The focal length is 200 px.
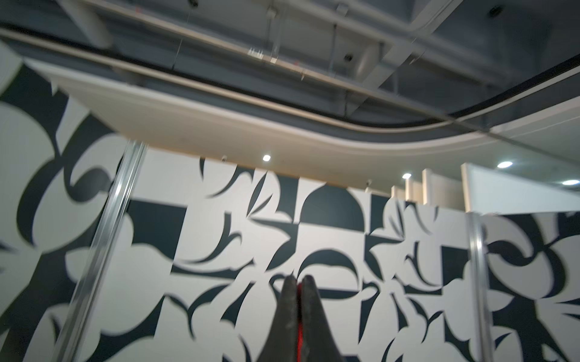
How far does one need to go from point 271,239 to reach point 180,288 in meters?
0.259

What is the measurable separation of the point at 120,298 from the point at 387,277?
0.759 meters

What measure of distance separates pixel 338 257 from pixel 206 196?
17.43 inches

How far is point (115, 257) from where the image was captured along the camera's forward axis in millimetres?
505

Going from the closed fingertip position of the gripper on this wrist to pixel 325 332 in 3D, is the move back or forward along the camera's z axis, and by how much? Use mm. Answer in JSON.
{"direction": "back", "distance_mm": 32}

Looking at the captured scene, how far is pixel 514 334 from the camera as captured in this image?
0.656 metres

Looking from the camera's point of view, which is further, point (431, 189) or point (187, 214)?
point (431, 189)

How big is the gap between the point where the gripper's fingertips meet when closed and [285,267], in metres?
0.554

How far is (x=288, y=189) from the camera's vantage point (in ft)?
2.147

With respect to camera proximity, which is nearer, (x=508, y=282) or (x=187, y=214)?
(x=187, y=214)

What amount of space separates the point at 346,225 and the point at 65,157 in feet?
2.276

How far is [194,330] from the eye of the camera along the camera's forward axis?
20.38 inches

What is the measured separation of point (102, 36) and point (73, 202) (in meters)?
2.179

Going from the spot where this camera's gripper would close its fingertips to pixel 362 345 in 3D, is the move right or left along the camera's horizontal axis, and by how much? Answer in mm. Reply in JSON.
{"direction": "right", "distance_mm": 202}

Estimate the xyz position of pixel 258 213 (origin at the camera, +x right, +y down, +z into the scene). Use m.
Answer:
(-0.115, 0.112, 0.615)

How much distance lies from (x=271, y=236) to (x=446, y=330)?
68.8cm

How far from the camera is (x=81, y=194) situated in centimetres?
42.0

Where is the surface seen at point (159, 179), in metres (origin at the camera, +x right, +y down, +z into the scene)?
(-0.384, 0.015, 0.563)

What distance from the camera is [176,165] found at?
0.582m

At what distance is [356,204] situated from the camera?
708 millimetres

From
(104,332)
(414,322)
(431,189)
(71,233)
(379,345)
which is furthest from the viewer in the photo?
(431,189)

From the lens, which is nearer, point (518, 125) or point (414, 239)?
point (414, 239)

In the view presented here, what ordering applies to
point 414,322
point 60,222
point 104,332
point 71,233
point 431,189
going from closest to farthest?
point 60,222 → point 71,233 → point 104,332 → point 414,322 → point 431,189

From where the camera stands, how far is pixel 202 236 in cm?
56.4

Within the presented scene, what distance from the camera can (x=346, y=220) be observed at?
0.686m

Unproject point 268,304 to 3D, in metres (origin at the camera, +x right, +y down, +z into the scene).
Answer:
(-0.081, 0.346, 0.574)

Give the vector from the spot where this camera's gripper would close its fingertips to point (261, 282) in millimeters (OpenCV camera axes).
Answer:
(-101, 241, 485)
